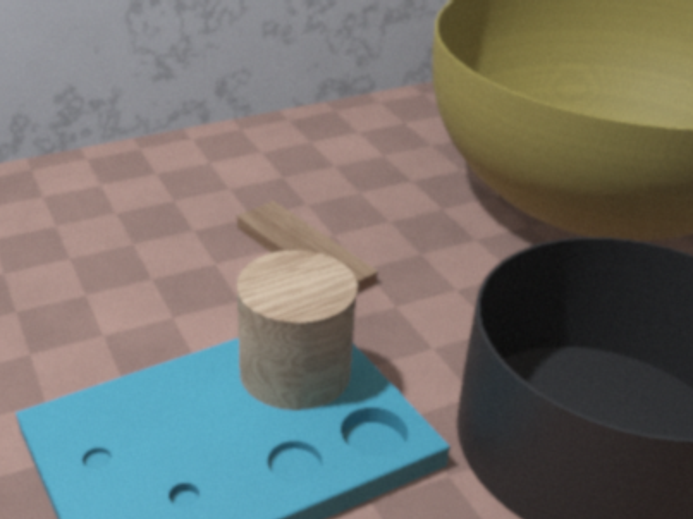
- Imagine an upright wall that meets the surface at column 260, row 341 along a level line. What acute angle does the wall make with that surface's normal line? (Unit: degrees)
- 90°
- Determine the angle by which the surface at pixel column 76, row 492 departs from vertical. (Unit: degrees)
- 90°
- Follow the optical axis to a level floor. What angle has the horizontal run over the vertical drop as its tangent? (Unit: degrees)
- 55°
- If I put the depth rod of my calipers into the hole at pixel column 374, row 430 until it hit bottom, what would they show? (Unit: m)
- 0.008 m
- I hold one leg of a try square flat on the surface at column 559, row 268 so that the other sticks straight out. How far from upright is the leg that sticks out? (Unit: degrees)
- 90°
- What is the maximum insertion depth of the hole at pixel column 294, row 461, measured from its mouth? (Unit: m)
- 0.004 m
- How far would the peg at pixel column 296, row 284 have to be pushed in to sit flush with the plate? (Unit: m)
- 0.044 m
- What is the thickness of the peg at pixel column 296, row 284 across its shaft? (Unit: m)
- 0.045 m
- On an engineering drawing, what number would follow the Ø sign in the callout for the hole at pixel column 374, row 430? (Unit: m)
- 0.025 m
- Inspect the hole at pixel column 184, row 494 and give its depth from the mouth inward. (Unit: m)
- 0.005 m
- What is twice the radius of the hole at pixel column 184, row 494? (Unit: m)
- 0.011 m
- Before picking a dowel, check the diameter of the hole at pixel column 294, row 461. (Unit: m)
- 0.020 m
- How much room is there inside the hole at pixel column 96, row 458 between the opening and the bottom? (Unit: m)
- 0.003 m
